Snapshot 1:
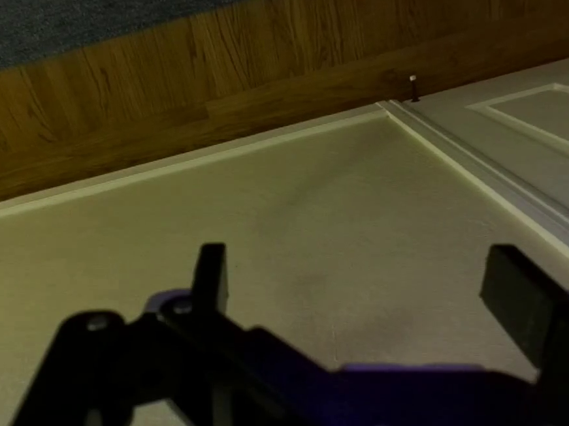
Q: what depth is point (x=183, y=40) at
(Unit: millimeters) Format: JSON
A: {"estimate_mm": 1324}
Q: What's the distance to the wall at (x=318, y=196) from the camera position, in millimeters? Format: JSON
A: {"estimate_mm": 987}
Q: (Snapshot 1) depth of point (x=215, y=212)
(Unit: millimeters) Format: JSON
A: {"estimate_mm": 1031}
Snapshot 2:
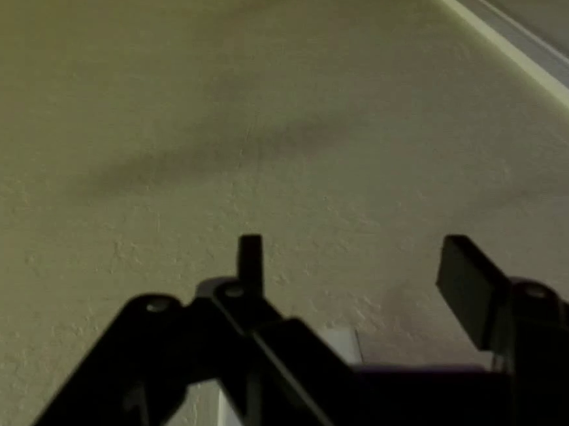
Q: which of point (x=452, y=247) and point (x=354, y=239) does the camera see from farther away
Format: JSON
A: {"estimate": "point (x=354, y=239)"}
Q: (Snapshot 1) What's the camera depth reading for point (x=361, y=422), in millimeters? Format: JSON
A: {"estimate_mm": 72}
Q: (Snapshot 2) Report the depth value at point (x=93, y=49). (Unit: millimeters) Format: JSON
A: {"estimate_mm": 723}
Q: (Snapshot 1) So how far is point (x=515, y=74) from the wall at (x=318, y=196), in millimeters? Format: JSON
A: {"estimate_mm": 832}
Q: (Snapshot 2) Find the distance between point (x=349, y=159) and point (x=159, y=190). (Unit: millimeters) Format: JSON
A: {"estimate_mm": 174}
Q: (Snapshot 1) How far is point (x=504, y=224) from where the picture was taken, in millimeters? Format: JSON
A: {"estimate_mm": 742}
